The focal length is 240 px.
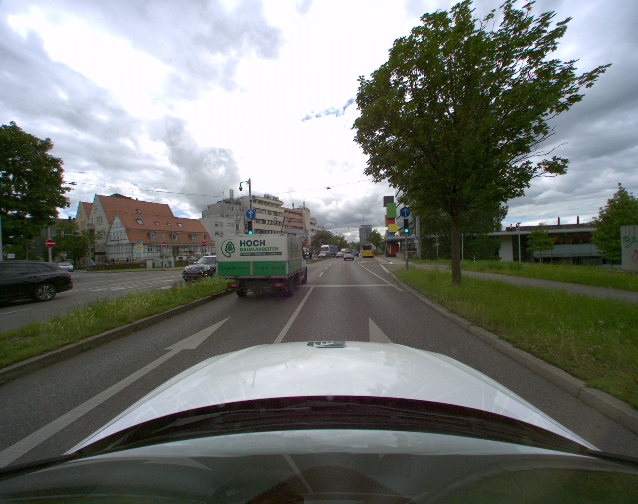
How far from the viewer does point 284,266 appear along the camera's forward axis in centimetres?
661

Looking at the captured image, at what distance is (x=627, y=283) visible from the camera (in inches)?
289

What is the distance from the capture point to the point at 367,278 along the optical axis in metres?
13.1

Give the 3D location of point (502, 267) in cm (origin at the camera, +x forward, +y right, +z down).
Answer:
(1456, 1095, 100)

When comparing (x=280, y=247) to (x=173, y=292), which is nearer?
(x=280, y=247)

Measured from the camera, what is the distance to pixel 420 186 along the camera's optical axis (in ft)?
24.9

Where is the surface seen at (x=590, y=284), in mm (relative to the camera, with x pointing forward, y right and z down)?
(8319, 9320, 1154)

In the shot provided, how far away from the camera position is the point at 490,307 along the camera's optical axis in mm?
5267

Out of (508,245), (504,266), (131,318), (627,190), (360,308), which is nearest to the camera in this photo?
(131,318)

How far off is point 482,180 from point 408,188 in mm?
2410

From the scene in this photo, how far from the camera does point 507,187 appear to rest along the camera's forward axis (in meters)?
7.39

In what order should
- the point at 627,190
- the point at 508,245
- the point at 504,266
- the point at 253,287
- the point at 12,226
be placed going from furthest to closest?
the point at 508,245 → the point at 627,190 → the point at 12,226 → the point at 504,266 → the point at 253,287

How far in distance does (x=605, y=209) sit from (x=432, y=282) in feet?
90.1

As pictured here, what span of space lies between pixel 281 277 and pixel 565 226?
184 ft

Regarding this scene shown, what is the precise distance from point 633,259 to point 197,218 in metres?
74.3

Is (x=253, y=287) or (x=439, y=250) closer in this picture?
(x=253, y=287)

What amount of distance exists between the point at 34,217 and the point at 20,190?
242cm

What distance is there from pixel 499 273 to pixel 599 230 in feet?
67.0

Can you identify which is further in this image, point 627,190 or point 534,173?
point 627,190

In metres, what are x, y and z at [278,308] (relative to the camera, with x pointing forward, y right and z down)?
(6.65, -1.25, 1.58)

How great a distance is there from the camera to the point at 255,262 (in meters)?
6.43

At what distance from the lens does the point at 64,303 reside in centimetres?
784

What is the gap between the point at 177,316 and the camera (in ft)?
19.3
